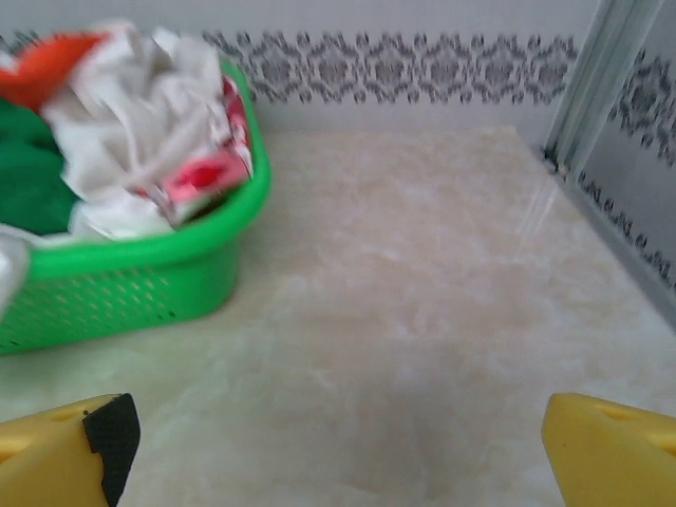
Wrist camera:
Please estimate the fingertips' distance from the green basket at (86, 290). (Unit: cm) 17.8
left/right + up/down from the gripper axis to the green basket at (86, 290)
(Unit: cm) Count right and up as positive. [-13.0, -3.5]
